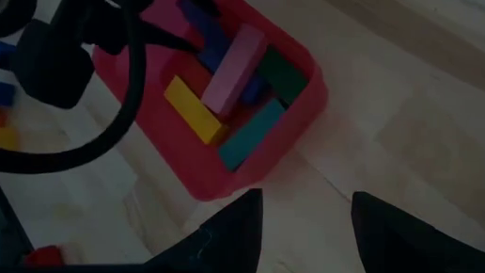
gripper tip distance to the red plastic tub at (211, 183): 156 millimeters
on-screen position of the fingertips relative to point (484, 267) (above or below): above
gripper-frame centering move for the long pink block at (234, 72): 50 millimeters left, then 26 millimeters up
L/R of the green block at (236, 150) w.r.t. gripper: left
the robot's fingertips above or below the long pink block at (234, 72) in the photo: below
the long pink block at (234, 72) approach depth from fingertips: 158 millimeters
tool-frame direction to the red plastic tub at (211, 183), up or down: down
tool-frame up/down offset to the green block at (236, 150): 37 millimeters down
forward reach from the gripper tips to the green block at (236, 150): 148 millimeters
